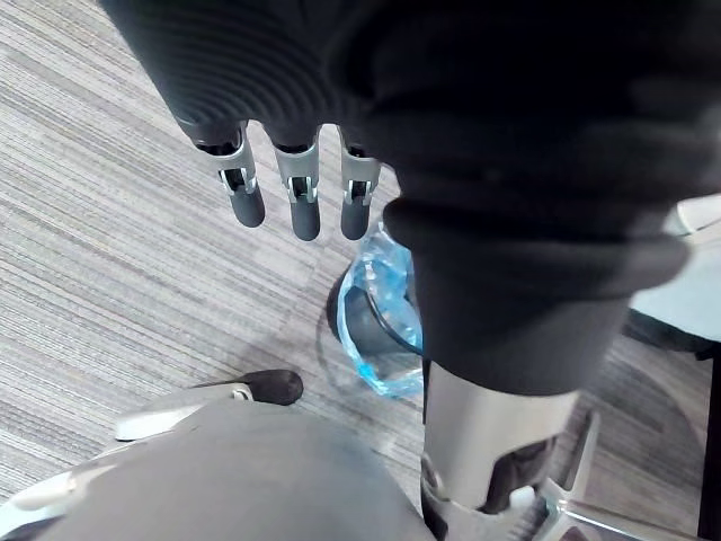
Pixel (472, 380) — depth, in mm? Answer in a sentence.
Relative to the camera, pixel (472, 380) sits at a depth of 90 mm.
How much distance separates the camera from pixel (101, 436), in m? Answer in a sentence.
Pixel (101, 436) is at a depth of 0.49 m.
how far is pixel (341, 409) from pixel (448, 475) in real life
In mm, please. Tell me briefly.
Straight-line distance, pixel (448, 475) to pixel (341, 409): 507 mm.
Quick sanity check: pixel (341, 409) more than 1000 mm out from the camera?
No
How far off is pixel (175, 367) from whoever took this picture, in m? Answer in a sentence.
Pixel (175, 367) appears at a camera distance of 0.53 m.
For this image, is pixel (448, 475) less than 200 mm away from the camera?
Yes
